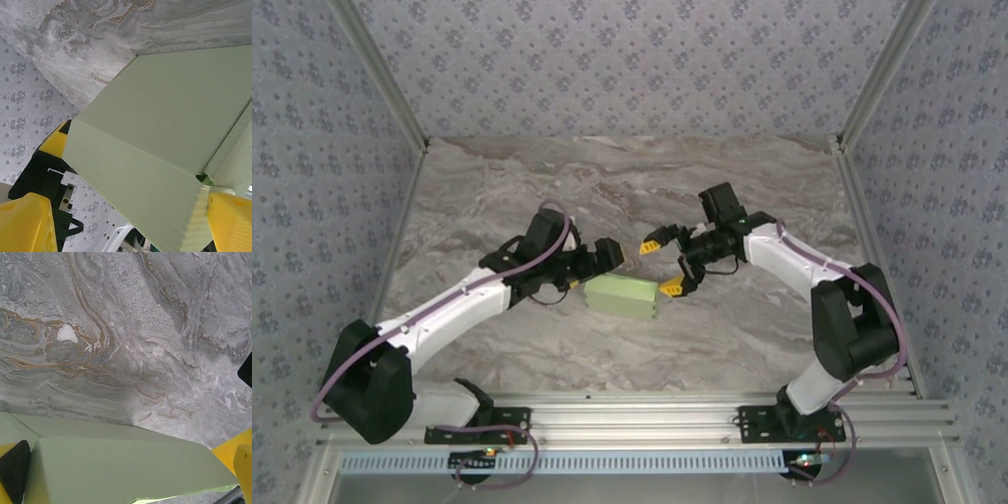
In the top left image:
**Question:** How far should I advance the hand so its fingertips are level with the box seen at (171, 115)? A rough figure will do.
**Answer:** 5 cm

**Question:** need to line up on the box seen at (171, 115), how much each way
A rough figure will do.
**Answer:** right: 3 cm / up: 2 cm

